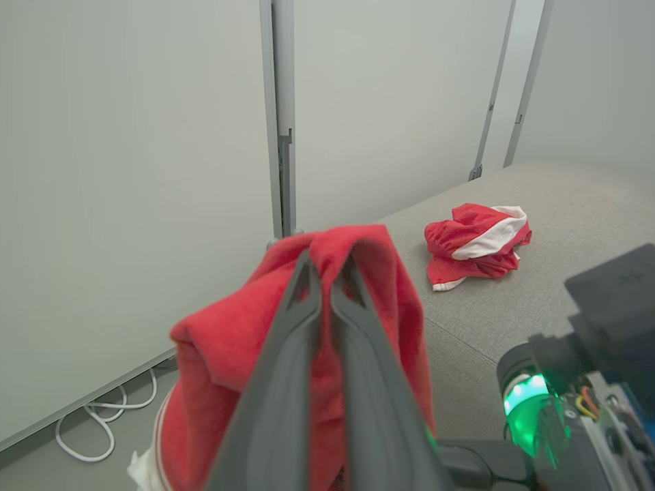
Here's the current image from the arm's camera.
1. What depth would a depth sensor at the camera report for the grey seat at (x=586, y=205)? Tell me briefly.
Roughly 71.5 centimetres.
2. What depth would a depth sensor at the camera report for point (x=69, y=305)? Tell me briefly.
Roughly 55.7 centimetres.
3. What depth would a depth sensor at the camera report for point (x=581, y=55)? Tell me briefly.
Roughly 108.6 centimetres.
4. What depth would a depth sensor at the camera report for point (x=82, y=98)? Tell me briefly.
Roughly 46.6 centimetres.
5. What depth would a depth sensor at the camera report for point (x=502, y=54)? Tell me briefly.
Roughly 125.6 centimetres.
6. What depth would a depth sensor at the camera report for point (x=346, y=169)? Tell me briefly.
Roughly 91.8 centimetres.
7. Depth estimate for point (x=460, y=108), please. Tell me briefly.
119.7 centimetres, roughly.
